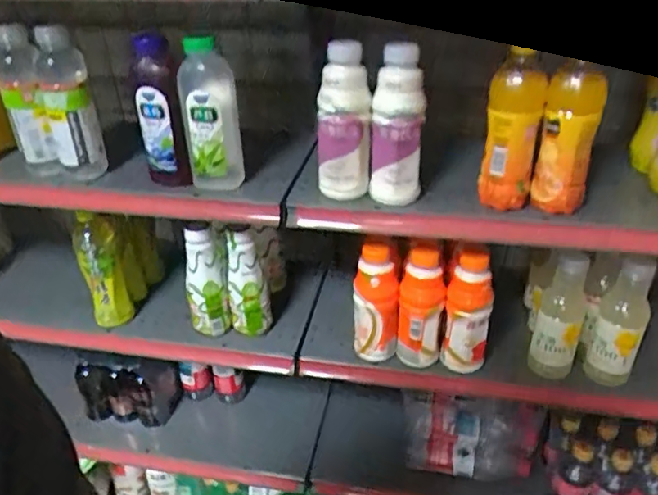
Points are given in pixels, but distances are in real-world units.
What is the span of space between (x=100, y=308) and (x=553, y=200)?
732mm

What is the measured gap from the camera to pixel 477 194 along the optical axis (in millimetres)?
740

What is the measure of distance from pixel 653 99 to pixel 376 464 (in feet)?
2.693

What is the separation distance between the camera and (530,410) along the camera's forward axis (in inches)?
39.16

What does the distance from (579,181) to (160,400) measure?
93.0 cm

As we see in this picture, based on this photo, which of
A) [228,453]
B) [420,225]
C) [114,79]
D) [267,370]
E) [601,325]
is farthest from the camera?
[228,453]

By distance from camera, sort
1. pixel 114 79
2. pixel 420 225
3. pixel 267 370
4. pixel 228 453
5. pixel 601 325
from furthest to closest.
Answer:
pixel 228 453
pixel 114 79
pixel 267 370
pixel 601 325
pixel 420 225

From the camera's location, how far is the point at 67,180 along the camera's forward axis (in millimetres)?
839

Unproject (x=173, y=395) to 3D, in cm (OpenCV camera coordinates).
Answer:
(-34.2, 32.4, 122.5)

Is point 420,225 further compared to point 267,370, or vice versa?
point 267,370

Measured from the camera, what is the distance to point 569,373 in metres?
0.854

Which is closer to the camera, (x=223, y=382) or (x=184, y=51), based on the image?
(x=184, y=51)

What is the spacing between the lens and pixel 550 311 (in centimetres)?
84.8

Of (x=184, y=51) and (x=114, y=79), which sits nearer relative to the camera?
(x=184, y=51)

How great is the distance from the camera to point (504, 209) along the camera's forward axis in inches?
27.40

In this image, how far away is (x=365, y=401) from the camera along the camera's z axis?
1.162 metres

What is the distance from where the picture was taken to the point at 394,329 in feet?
2.807

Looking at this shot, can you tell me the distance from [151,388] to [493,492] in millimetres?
702

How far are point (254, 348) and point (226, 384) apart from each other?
0.357m

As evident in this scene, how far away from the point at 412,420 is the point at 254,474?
333 mm

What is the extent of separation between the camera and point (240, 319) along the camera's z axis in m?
0.938

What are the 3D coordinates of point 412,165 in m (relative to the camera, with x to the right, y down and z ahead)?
(0.105, -0.102, 0.702)

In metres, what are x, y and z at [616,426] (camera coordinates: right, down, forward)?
(0.480, 0.299, 0.933)
